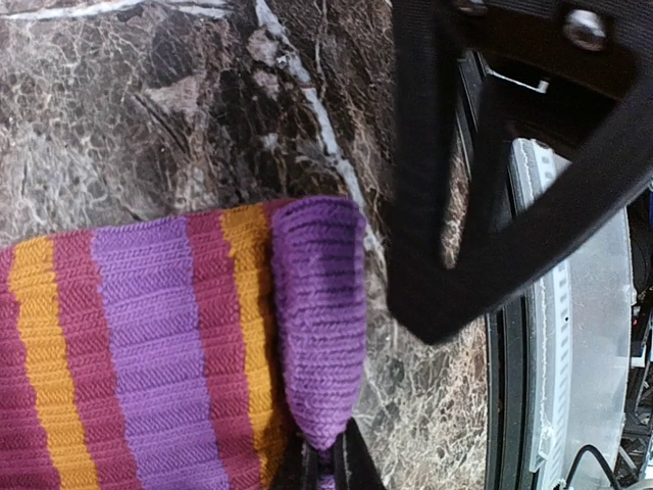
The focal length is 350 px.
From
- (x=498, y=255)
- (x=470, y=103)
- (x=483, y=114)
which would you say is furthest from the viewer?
(x=470, y=103)

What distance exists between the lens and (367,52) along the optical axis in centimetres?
12.6

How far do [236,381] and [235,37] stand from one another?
0.332 feet

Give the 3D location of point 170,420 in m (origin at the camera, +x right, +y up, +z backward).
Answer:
(-0.035, -0.041, -0.072)

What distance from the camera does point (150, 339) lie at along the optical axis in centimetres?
7.2

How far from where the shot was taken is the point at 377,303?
0.380 ft

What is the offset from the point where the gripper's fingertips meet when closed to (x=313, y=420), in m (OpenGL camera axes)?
(-0.004, 0.011, 0.013)

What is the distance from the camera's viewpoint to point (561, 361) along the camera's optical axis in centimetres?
20.1

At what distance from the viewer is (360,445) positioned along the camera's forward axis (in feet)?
0.24

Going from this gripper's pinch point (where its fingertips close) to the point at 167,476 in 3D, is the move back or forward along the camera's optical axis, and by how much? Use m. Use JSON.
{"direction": "back", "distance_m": 0.023}

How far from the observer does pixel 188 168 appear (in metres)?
0.09

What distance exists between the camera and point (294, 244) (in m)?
0.08

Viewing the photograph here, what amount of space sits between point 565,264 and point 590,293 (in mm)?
81

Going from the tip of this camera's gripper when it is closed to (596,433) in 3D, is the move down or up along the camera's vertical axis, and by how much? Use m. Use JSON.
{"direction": "down", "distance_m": 0.168}

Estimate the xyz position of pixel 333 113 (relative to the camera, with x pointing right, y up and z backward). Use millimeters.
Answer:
(5, 45, -113)

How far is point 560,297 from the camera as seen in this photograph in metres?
0.20

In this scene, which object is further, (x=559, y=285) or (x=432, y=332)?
(x=559, y=285)

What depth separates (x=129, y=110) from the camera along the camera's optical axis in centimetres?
7.8

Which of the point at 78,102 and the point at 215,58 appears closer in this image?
the point at 78,102

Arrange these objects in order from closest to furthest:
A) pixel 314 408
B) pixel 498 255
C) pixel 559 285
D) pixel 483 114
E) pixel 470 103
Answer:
1. pixel 498 255
2. pixel 314 408
3. pixel 483 114
4. pixel 470 103
5. pixel 559 285

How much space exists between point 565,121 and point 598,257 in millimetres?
282

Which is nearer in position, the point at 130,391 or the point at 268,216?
the point at 130,391

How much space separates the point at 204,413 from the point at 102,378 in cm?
2.6

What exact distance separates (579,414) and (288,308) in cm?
31.9

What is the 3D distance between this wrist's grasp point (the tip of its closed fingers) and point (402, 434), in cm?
4.3

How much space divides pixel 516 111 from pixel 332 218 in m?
0.07

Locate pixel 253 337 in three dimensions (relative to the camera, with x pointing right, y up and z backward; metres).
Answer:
(-0.016, -0.023, -0.086)
